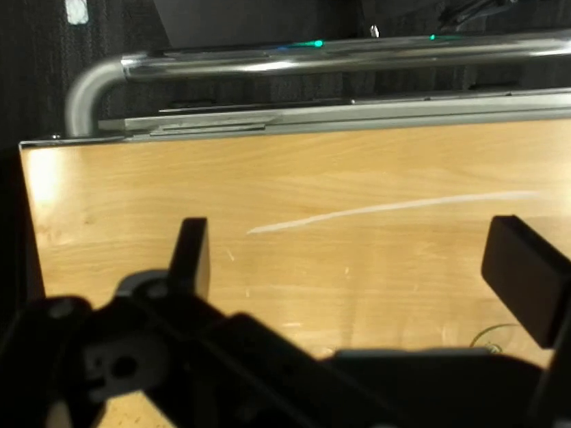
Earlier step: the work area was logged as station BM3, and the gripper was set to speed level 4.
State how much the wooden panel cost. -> Can't tell from the photo.
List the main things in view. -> Wooden surface, metal rail, black gripper, small green lights
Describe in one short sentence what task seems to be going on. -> A gripper is held over a wooden surface beside a metal rail, but the exact task isn't clear.
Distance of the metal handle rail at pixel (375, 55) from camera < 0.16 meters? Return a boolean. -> false
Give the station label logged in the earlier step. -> The work area was logged as station BM3.
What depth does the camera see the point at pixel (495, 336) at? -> 0.41 meters
